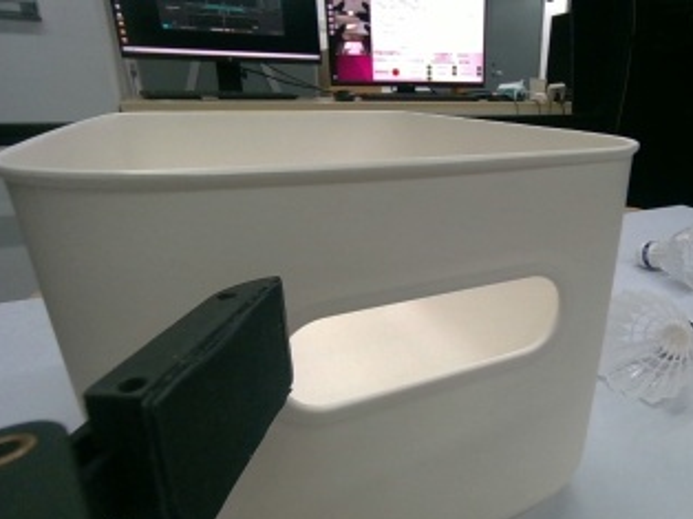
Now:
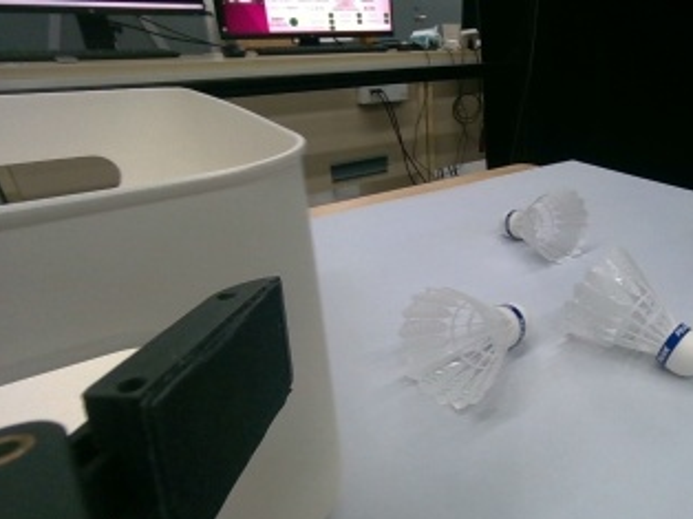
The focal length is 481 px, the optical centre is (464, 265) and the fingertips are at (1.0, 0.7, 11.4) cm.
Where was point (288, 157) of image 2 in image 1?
[620, 151]
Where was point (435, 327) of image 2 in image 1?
[617, 331]
